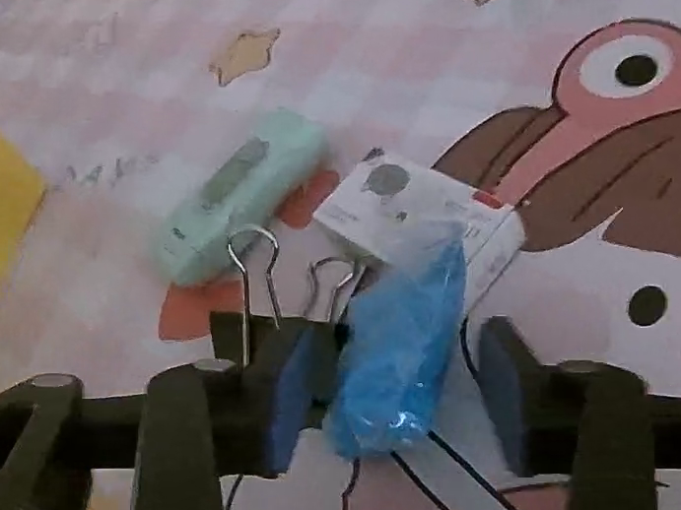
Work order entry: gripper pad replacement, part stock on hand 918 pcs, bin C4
Q: Longest side of the crumpled blue plastic wrapper near 399,362 — how long?
A: I'd guess 4.9 cm.
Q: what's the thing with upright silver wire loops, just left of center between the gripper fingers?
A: It's a black binder clip with silver wire handles.
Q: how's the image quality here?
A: Dim, soft and a bit blurry
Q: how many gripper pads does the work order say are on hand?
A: 918 pcs
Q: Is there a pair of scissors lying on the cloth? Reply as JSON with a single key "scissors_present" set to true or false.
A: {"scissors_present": false}
